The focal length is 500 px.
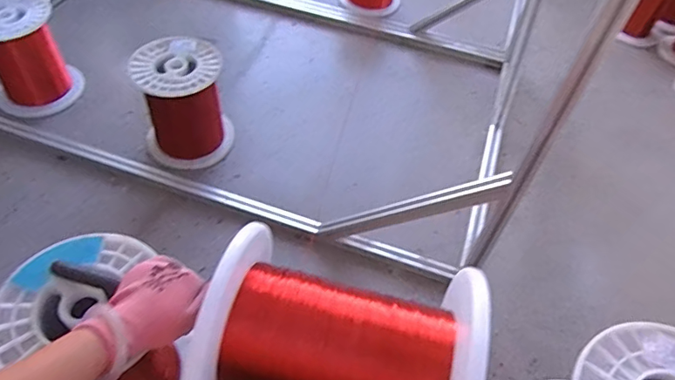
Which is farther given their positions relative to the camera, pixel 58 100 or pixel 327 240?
pixel 58 100

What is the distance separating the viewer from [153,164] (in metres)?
1.210

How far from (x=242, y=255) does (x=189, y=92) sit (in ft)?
2.277

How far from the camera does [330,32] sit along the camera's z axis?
5.327 ft

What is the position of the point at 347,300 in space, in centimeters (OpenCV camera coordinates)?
(0.9, 10.3, 46.6)

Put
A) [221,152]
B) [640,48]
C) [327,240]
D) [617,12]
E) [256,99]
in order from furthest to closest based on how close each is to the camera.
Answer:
[640,48]
[256,99]
[221,152]
[327,240]
[617,12]

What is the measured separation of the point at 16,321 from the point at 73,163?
2.543 feet

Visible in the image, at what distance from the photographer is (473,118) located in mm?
1368

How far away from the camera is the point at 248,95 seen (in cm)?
137.4

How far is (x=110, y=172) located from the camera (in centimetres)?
116.9

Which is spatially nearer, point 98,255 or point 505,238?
point 98,255

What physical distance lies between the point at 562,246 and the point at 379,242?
43.8cm

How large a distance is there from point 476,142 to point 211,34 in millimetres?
874

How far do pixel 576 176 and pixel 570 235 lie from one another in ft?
0.586

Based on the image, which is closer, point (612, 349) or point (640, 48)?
point (612, 349)

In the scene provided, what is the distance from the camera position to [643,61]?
159.1cm

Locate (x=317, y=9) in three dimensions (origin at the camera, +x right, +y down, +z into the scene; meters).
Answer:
(-0.067, -0.617, 1.693)

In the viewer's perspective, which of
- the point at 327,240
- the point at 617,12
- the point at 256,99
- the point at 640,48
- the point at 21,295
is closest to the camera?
the point at 21,295

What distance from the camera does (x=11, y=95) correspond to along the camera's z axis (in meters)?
1.269

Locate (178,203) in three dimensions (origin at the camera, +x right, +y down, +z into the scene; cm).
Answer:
(-36.6, 3.1, 114.0)

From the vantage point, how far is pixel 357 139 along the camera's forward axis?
132.4 centimetres

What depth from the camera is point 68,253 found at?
0.543 metres

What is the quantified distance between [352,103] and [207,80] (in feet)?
1.574
